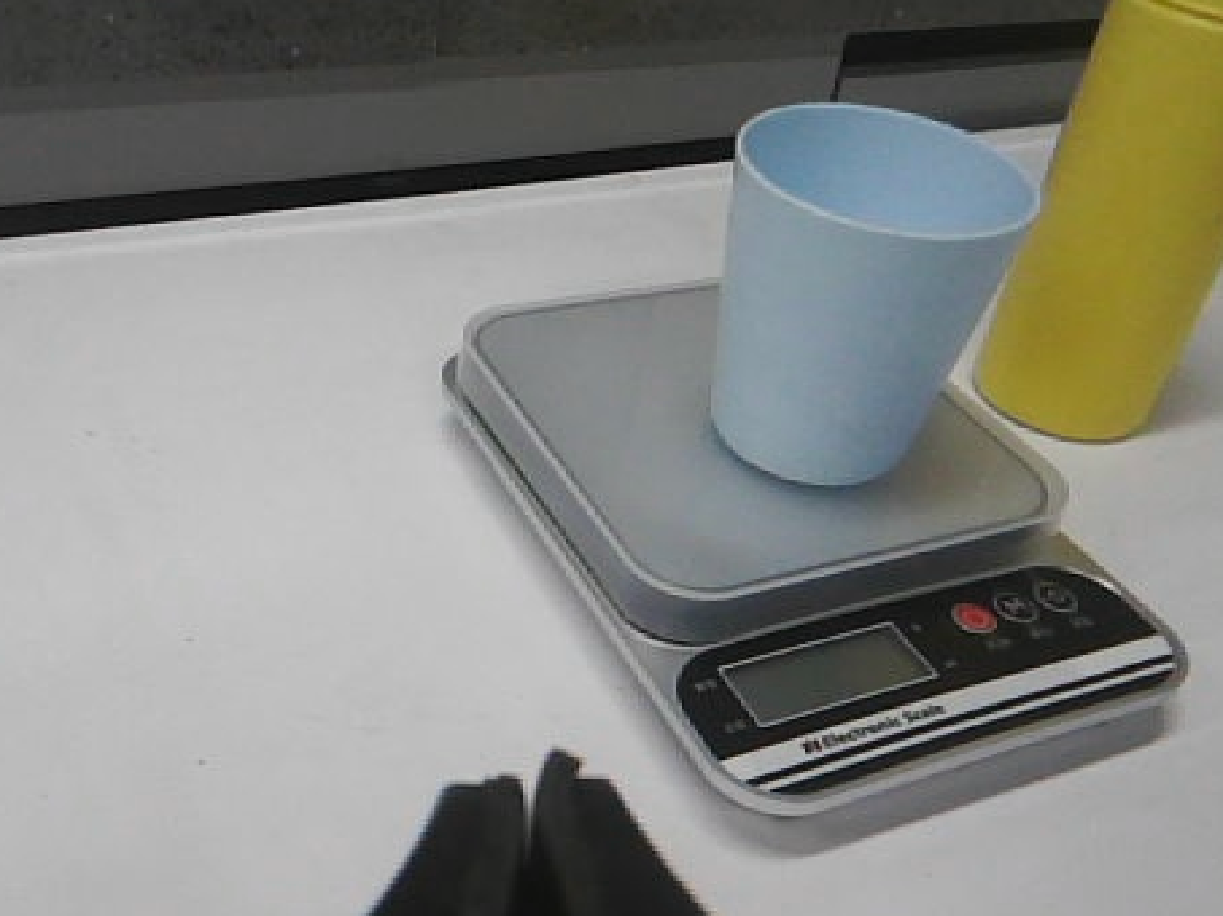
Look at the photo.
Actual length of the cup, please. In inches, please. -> 3.9 in.
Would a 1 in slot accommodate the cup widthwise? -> No.
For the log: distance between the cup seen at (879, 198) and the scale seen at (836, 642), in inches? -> 4.9 in.
